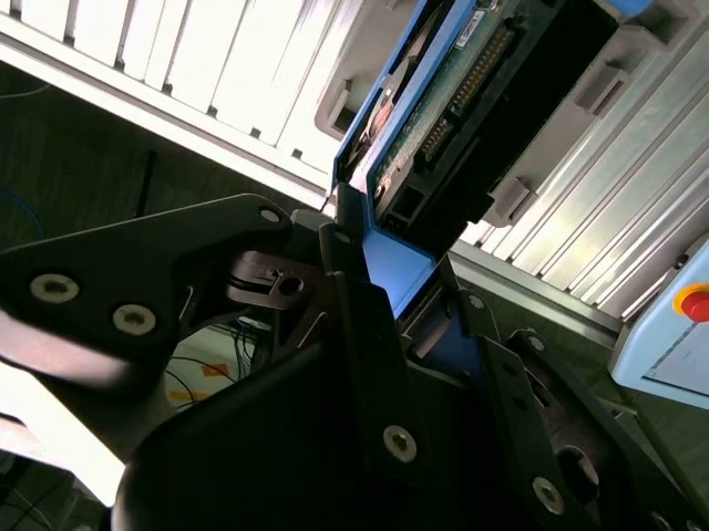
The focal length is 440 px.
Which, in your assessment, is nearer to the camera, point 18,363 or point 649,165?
point 18,363

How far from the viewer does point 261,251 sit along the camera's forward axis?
0.339 feet

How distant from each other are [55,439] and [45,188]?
1.540 m

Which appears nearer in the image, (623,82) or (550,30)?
(550,30)

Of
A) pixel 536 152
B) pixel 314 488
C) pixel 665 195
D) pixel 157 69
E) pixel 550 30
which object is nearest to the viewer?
pixel 314 488

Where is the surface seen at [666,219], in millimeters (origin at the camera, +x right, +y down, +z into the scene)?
(303, -42, 420)

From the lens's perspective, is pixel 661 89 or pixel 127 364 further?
pixel 661 89

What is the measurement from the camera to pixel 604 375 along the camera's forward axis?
1660 millimetres

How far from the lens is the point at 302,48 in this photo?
1.136 ft

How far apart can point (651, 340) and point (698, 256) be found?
0.099 meters

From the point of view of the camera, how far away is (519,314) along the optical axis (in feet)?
4.978

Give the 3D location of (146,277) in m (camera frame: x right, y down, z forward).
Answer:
(-0.035, 0.002, 0.075)

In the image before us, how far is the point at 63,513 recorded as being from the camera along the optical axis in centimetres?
187.7

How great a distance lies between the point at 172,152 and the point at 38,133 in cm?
37.6

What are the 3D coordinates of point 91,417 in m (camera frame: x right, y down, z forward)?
(-0.038, 0.022, 0.063)

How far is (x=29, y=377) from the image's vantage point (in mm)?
63

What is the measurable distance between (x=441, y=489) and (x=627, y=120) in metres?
0.408

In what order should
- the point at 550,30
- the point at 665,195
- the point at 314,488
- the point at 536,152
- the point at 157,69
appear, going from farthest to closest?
the point at 665,195 → the point at 536,152 → the point at 157,69 → the point at 550,30 → the point at 314,488

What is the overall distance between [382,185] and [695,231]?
1.416 ft

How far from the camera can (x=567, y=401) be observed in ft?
0.340

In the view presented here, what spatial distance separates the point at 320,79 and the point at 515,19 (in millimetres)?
279

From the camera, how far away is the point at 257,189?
4.239 ft

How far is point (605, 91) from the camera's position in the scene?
332 millimetres
